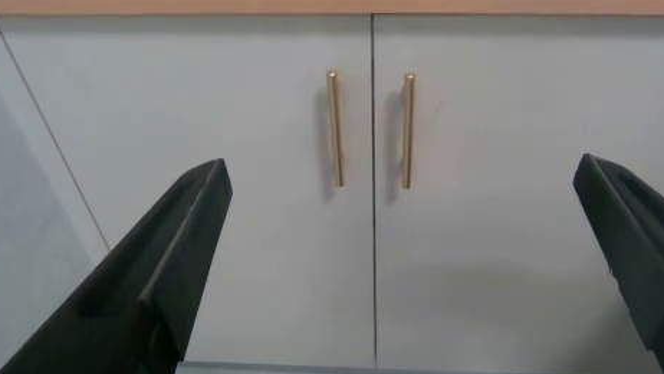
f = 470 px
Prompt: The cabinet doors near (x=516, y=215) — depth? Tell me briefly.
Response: From the viewpoint of this photo, the cabinet doors near (x=516, y=215) is 23.6 inches away.

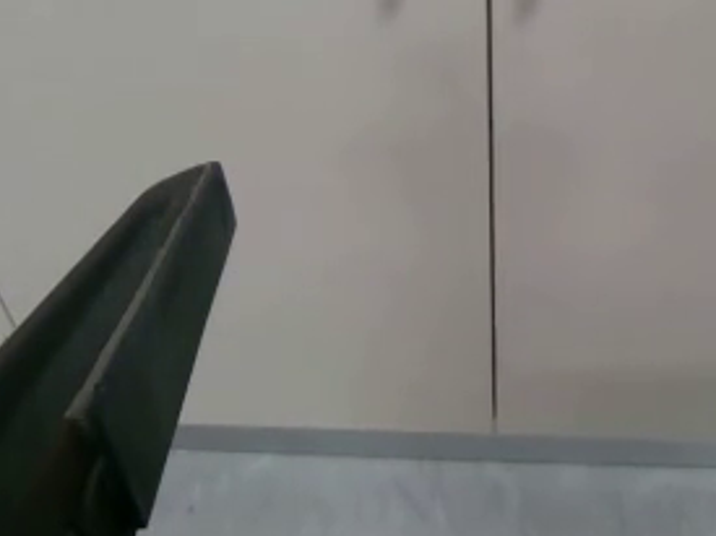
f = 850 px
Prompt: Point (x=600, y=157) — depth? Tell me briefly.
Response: From the viewpoint of this photo, point (x=600, y=157) is 21.5 inches away.

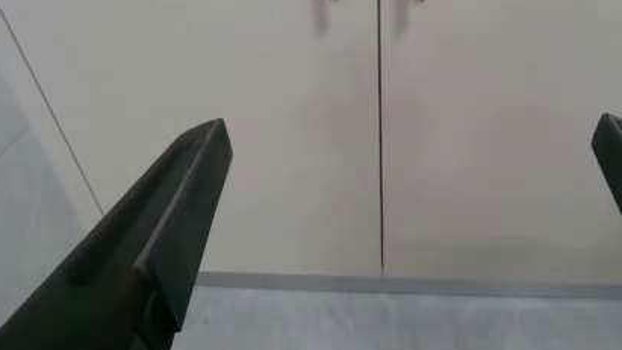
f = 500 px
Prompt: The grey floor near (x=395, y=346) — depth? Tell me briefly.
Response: From the viewpoint of this photo, the grey floor near (x=395, y=346) is 30.7 inches away.

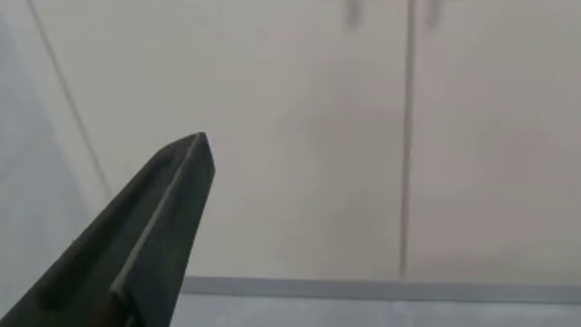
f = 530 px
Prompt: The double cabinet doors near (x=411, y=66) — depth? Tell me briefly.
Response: From the viewpoint of this photo, the double cabinet doors near (x=411, y=66) is 22.0 inches away.

